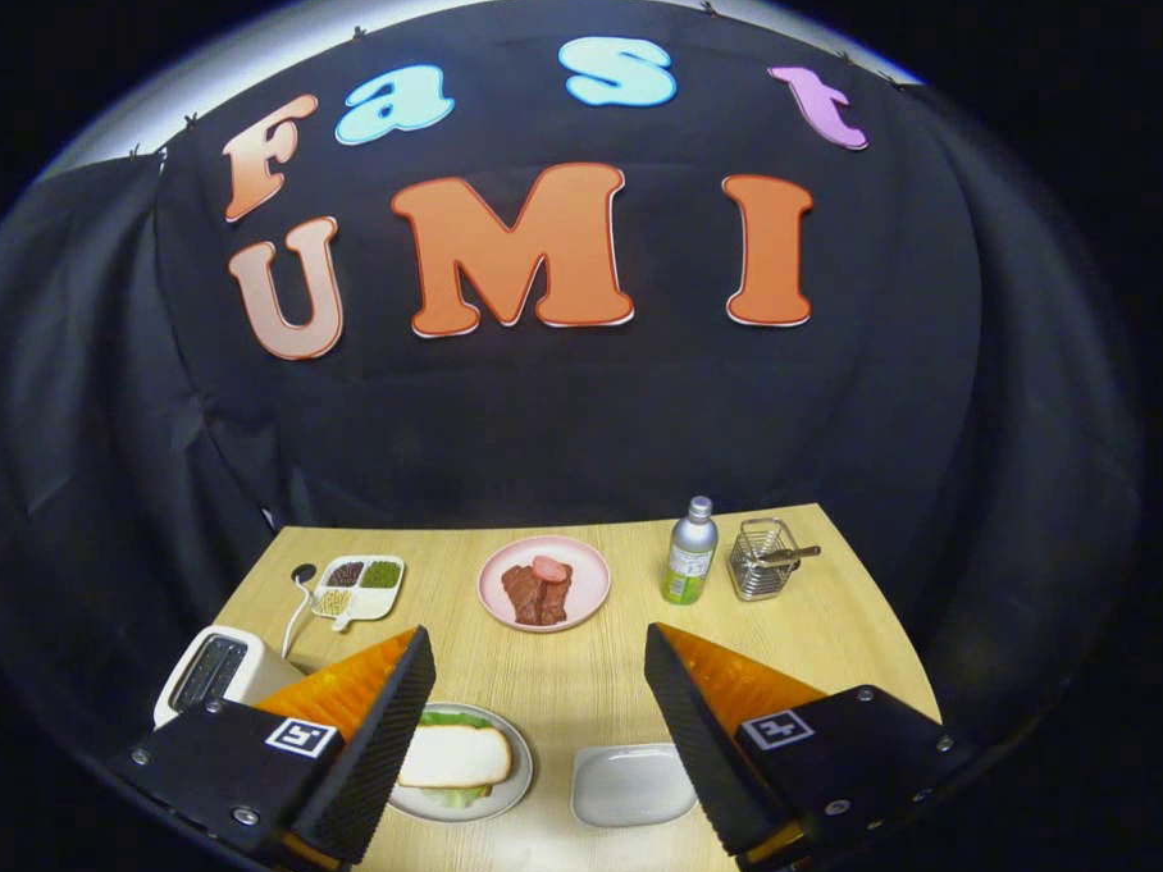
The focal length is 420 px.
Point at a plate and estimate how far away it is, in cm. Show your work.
Pixel: (592, 578)
Endpoints: (478, 583), (609, 583)
Span in pixels = 609 − 478 = 131 px
Physical span ≈ 20.7 cm
Depth = focal length × physical span ÷ span in pixels = 420 × 20.7 ÷ 131 = 66.4 cm
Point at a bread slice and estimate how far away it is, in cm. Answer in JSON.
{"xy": [460, 757], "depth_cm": 34.9}
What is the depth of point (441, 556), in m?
0.749
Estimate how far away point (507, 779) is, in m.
0.331
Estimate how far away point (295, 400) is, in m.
0.817
